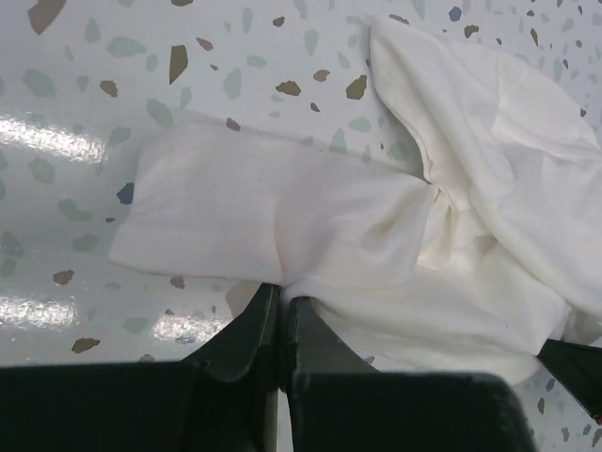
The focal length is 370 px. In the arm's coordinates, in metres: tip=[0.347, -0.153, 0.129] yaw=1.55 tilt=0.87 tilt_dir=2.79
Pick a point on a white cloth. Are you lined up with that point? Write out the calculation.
White cloth: pixel (454, 273)
Going straight down, the gripper lands at: (245, 266)
Offset right in the image ~ 0.183 m
Offset up in the image ~ -0.017 m
Image right, in the arm's axes = (cos(yaw), sin(yaw)) = (cos(1.55), sin(1.55)) = (0.021, 1.000)
Image up, in the arm's axes = (-sin(yaw), cos(yaw)) = (-1.000, 0.021)
Move = offset right * image right + offset up * image up = 0.183 * (0.021, 1.000) + (-0.017) * (-1.000, 0.021) = (0.021, 0.183) m
New position = tip + move = (0.347, -0.153) + (0.021, 0.183) = (0.368, 0.030) m
Length of the move = sqrt(0.021**2 + 0.183**2) = 0.184 m
Lined up (within 0.02 m)? 0.184 >= 0.02, so no
